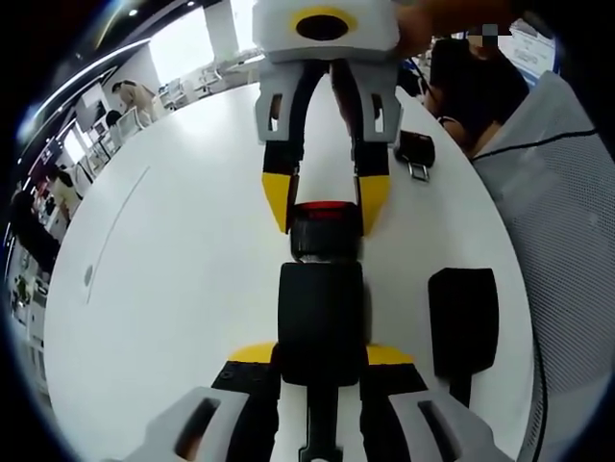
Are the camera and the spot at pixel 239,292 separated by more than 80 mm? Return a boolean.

True

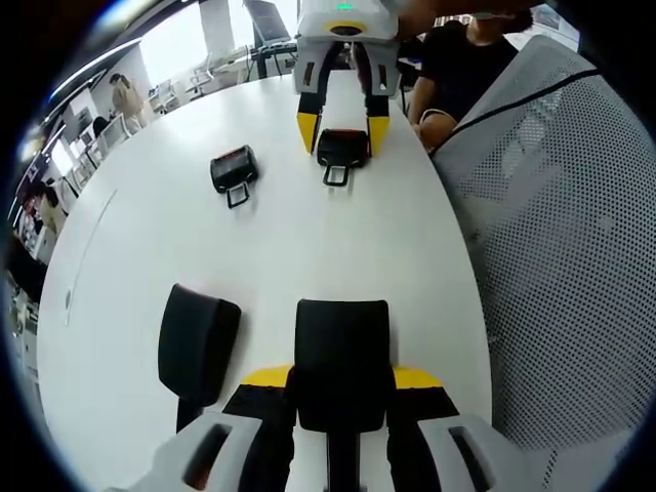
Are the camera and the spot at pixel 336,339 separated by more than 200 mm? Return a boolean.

False

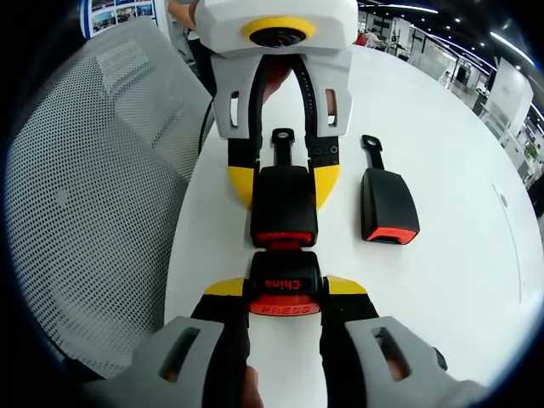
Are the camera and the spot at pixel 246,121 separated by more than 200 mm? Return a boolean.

False

